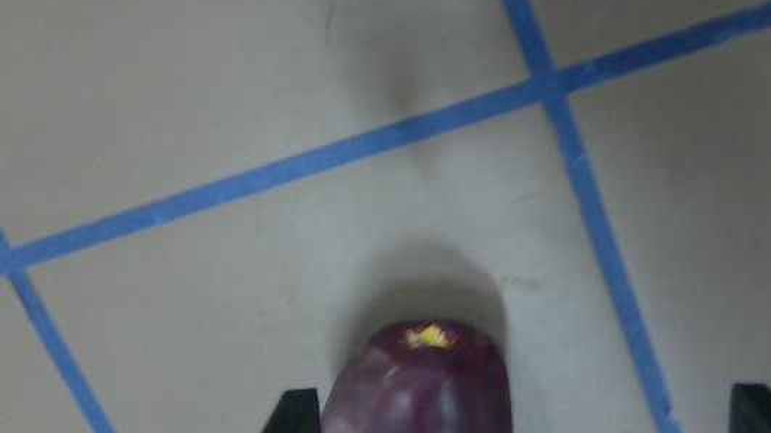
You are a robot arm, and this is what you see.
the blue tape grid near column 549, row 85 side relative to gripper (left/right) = Right
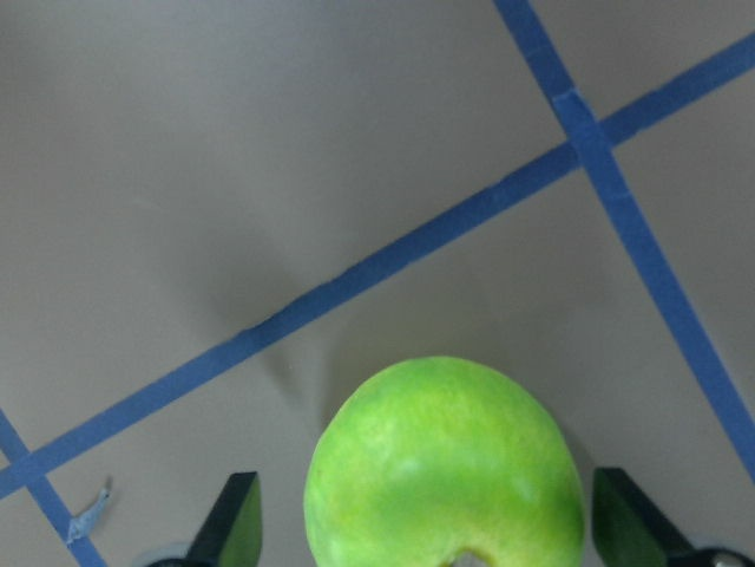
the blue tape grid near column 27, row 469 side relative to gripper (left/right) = Left
